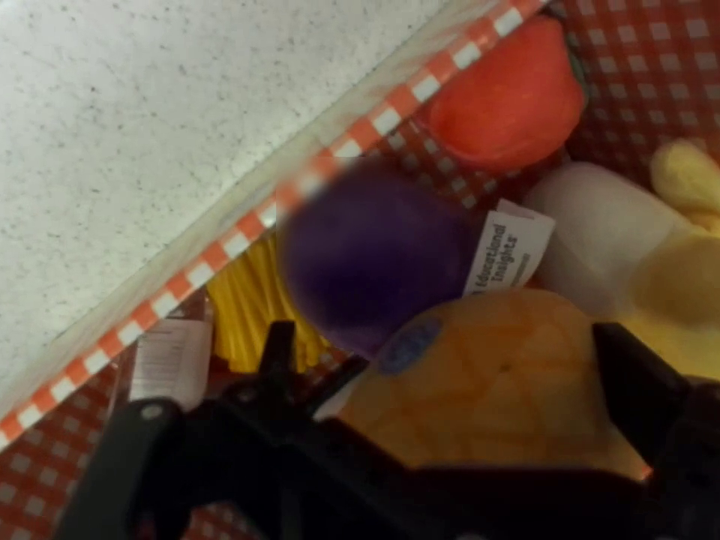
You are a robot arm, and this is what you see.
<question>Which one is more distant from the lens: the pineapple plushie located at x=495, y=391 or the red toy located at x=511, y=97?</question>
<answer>red toy</answer>
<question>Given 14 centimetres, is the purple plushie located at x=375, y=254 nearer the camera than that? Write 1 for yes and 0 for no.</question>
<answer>0</answer>
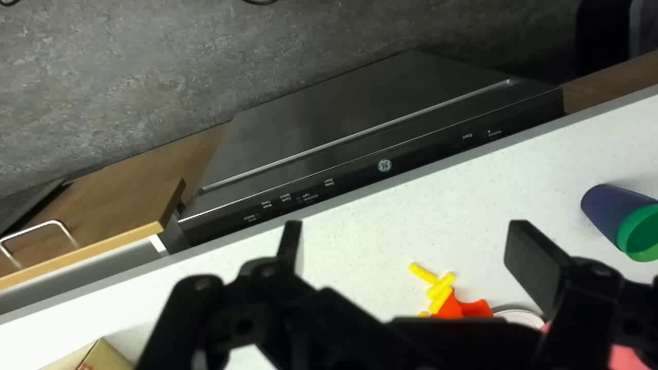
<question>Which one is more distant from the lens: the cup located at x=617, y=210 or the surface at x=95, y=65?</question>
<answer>surface at x=95, y=65</answer>
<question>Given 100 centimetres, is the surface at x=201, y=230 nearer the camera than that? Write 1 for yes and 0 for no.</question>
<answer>1</answer>
